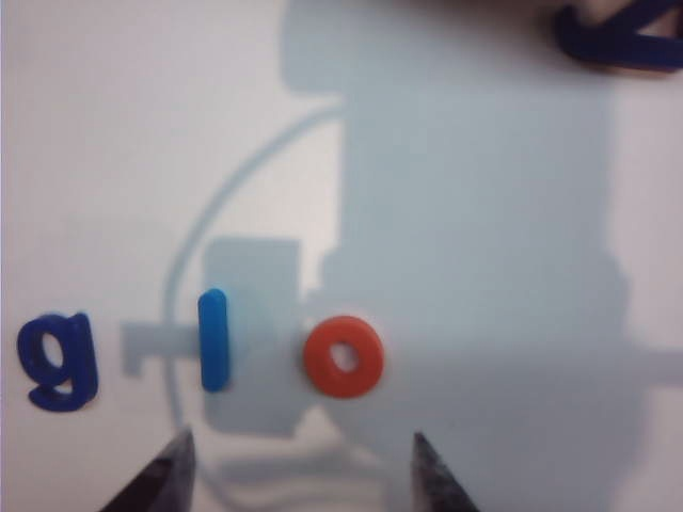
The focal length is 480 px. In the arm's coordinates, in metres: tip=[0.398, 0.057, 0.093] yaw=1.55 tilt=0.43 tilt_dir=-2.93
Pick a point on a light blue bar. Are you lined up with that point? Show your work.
Light blue bar: pixel (213, 339)
Going straight down, the gripper lands at: (339, 350)
Gap right in the picture ≈ -0.040 m
Gap up in the picture ≈ 0.002 m
Picture right, in the arm's axes = (cos(yaw), sin(yaw)) = (cos(1.55), sin(1.55)) = (0.021, 1.000)
Picture up, in the arm's axes = (-sin(yaw), cos(yaw)) = (-1.000, 0.021)
Move = gap right × picture right + gap up × picture up = -0.040 × (0.021, 1.000) + 0.002 × (-1.000, 0.021) = (-0.003, -0.040) m
Target = tip + move = (0.398, 0.057) + (-0.003, -0.040) = (0.395, 0.017) m
Distance to move = √((-0.003)² + (-0.040)²) = 0.040 m
Lined up (within 0.02 m)? 0.040 ≥ 0.02, so no
